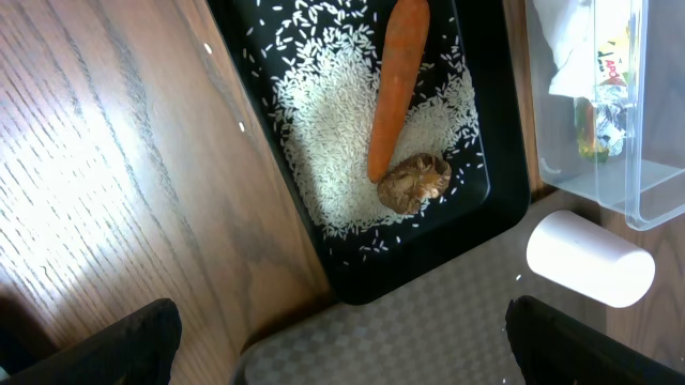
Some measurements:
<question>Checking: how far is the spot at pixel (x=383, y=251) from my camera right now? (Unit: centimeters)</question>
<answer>Approximately 31.4 cm.</answer>
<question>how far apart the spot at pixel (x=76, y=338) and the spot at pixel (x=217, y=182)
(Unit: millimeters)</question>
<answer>Approximately 157 mm.</answer>
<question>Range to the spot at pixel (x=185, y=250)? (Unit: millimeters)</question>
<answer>Approximately 262 mm.</answer>
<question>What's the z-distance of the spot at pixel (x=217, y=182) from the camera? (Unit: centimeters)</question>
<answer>Approximately 25.5 cm.</answer>
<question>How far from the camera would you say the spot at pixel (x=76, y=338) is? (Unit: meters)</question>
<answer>Approximately 0.255 m.</answer>
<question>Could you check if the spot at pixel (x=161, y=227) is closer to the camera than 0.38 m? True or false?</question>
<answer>True.</answer>
